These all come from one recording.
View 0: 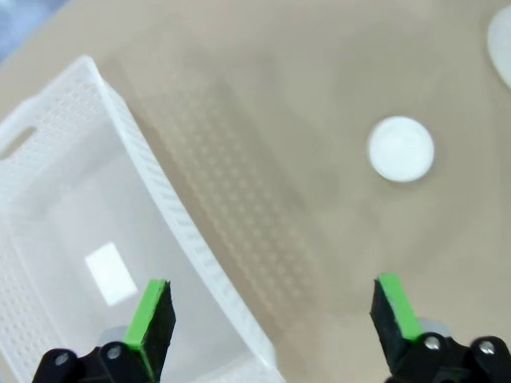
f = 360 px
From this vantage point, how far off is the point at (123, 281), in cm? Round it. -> Measured from the camera, the point at (123, 281) is 31 cm away.
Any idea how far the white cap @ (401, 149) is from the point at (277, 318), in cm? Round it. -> The distance from the white cap @ (401, 149) to the point at (277, 318) is 17 cm.
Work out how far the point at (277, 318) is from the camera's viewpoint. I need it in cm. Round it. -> The distance between the lens and the point at (277, 318) is 29 cm.
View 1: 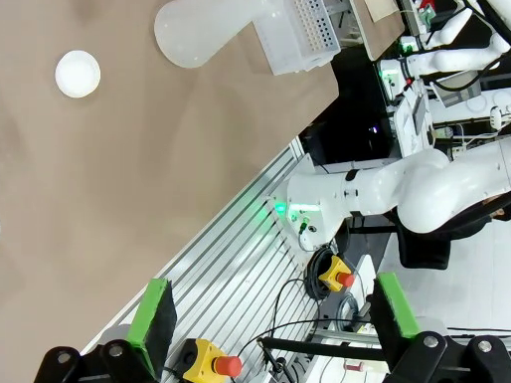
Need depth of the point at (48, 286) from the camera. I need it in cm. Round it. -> The picture puts the point at (48, 286) at a depth of 31 cm.
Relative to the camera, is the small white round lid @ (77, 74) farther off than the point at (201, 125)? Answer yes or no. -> no
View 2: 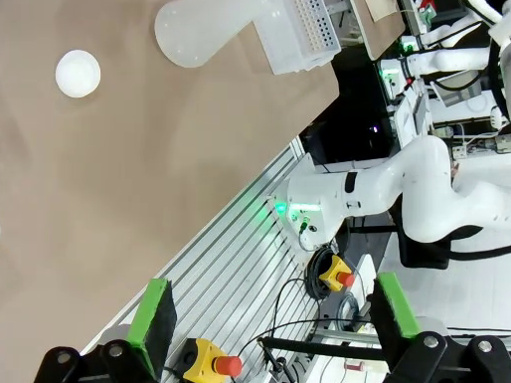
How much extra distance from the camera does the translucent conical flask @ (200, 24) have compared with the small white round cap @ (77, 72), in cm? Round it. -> The difference in camera distance, the translucent conical flask @ (200, 24) minus the small white round cap @ (77, 72), is 6 cm.
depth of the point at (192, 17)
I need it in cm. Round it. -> The distance from the camera to the point at (192, 17) is 41 cm.
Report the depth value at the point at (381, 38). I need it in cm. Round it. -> The z-distance from the camera to the point at (381, 38) is 178 cm.
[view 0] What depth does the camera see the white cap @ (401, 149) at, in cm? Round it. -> From the lens, the white cap @ (401, 149) is about 28 cm away.
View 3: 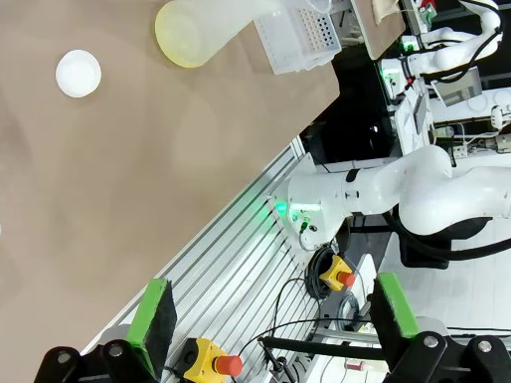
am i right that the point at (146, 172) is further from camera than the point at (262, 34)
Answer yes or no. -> no
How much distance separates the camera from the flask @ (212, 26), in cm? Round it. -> The scene depth at the flask @ (212, 26) is 41 cm.
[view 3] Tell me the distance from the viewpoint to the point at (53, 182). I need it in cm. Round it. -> From where the picture was taken, the point at (53, 182) is about 33 cm away.
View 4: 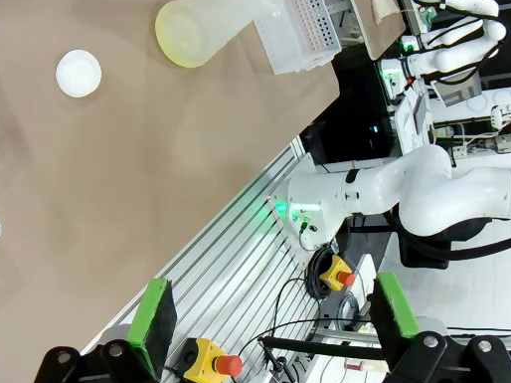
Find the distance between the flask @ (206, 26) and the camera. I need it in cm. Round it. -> The z-distance from the camera to the flask @ (206, 26) is 42 cm.
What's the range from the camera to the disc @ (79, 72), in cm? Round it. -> The disc @ (79, 72) lies at roughly 35 cm from the camera.
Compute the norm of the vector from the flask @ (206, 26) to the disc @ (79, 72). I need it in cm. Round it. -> Measured point to point, the flask @ (206, 26) and the disc @ (79, 72) are 17 cm apart.
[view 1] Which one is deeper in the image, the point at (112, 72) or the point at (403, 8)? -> In terms of distance to the camera, between the point at (403, 8) and the point at (112, 72) the larger belongs to the point at (403, 8).
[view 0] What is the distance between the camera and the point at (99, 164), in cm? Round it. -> The point at (99, 164) has a depth from the camera of 31 cm.
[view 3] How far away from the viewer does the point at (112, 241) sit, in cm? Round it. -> Relative to the camera, the point at (112, 241) sits at a depth of 38 cm.
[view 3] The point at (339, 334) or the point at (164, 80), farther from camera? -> Given the point at (339, 334) and the point at (164, 80), the farther one from the lens is the point at (339, 334).
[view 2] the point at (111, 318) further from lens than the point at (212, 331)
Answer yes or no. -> no
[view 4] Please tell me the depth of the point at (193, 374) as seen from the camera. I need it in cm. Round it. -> The point at (193, 374) has a depth from the camera of 56 cm.
